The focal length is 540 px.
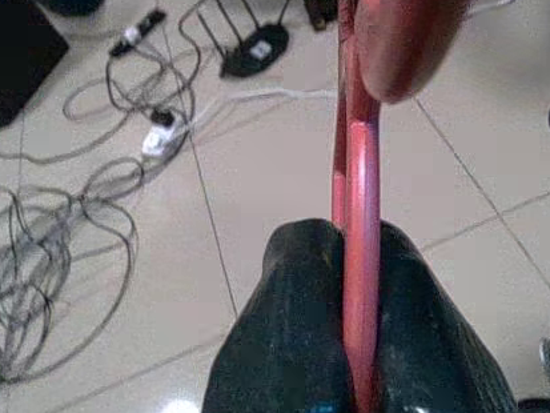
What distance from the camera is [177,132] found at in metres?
1.31

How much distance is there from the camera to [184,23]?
158.5cm

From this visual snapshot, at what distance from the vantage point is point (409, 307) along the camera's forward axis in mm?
66

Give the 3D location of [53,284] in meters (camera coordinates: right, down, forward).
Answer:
(-0.487, 0.172, 1.209)

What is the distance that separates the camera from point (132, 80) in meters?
1.51

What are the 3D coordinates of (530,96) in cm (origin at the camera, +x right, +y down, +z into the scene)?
(53.2, -22.9, 110.7)

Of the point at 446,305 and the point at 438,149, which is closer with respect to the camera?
the point at 446,305

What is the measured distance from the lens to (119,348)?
1.06 meters

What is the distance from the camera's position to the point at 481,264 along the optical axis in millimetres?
936

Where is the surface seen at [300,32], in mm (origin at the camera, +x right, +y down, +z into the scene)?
(67, -455, 1409)

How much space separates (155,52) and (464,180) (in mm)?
957

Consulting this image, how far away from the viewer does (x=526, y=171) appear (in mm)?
1022

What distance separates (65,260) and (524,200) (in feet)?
3.19

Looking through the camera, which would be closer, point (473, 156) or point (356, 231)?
point (356, 231)

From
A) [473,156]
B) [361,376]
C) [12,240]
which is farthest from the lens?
[12,240]

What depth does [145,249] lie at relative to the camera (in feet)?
3.84

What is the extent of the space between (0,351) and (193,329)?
1.490ft

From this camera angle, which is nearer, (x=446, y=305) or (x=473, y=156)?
(x=446, y=305)

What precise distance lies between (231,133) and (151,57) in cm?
44.1

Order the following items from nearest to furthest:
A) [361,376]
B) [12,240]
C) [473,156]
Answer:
1. [361,376]
2. [473,156]
3. [12,240]

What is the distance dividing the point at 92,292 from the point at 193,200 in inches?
11.32

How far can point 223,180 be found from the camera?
1.21 meters

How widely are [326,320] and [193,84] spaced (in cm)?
141.2
